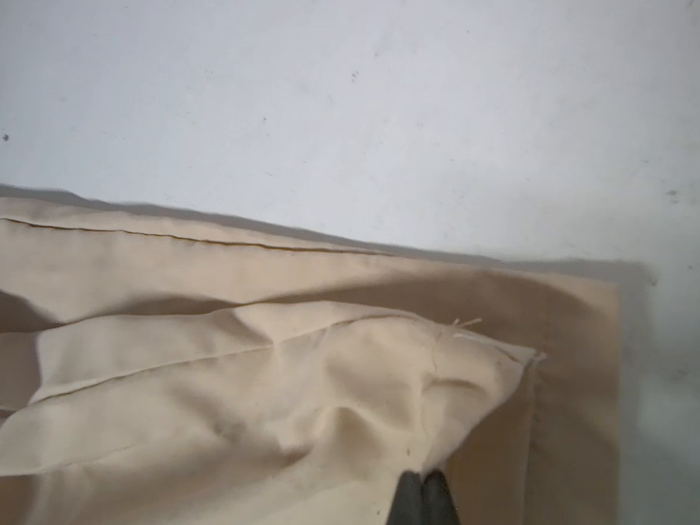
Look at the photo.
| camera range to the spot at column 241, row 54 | 22.4 cm. |
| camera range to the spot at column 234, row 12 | 23.6 cm. |
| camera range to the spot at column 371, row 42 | 18.7 cm. |
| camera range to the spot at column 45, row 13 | 32.7 cm. |
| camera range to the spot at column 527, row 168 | 13.9 cm. |
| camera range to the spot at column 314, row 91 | 19.5 cm. |
